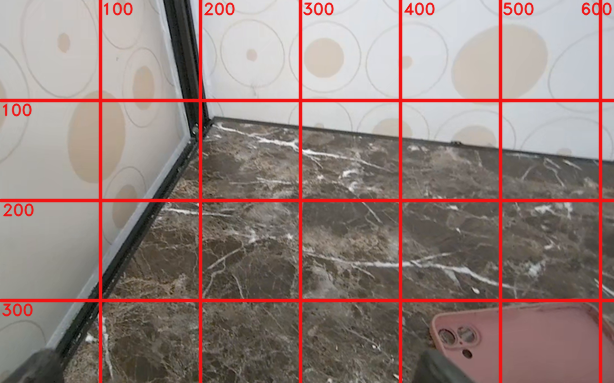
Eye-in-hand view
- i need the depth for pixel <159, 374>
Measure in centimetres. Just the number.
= 33.3
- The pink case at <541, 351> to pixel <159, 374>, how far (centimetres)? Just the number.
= 33.1
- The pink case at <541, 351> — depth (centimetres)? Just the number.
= 37.5
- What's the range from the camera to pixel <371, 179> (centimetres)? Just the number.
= 51.8
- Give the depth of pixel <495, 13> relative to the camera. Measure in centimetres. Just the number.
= 49.4
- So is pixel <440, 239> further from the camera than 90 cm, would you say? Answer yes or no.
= No.
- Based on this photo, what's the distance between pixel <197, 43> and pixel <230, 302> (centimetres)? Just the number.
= 38.5
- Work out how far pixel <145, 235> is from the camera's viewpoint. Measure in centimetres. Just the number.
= 43.7
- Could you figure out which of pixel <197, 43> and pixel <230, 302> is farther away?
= pixel <197, 43>
